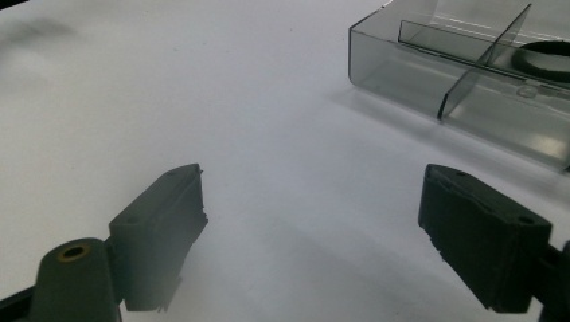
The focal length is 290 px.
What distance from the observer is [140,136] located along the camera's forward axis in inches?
7.82

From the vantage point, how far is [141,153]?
0.19 metres

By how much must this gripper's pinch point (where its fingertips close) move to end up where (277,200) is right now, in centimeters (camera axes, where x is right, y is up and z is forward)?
(-1.2, -1.4, 3.7)

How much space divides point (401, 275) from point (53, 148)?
23.3cm

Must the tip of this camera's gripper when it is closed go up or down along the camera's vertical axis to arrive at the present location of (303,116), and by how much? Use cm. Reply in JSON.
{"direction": "up", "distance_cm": 3.5}

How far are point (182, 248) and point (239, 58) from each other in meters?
0.20

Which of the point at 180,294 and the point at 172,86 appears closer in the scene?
the point at 180,294

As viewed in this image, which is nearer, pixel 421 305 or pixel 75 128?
pixel 421 305

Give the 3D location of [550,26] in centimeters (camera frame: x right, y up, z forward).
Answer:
(17.8, 9.0, 19.5)

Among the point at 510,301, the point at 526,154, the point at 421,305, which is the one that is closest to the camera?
the point at 510,301

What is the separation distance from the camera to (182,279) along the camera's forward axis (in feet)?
0.43

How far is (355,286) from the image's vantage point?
0.12 m

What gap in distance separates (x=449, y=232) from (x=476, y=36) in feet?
0.68

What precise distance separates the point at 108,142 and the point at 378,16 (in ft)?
0.64

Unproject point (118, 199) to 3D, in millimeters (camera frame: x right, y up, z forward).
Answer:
(-94, -22, 164)

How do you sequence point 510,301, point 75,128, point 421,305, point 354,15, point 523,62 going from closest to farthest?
point 510,301 → point 421,305 → point 523,62 → point 75,128 → point 354,15

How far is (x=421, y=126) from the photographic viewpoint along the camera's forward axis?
6.68 inches

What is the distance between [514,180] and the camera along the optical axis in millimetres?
139

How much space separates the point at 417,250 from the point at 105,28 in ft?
1.25

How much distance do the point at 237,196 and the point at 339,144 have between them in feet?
0.21

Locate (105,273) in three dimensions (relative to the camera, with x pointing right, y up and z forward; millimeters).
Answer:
(-34, -21, 55)

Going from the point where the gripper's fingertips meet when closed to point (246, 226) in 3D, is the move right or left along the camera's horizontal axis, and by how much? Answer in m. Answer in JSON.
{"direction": "left", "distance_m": 0.027}

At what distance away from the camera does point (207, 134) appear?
190 millimetres

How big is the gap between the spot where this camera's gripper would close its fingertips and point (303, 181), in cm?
4.3

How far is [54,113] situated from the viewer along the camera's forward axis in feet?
0.76

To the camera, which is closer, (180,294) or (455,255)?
(455,255)

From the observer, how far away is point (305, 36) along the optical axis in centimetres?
25.6
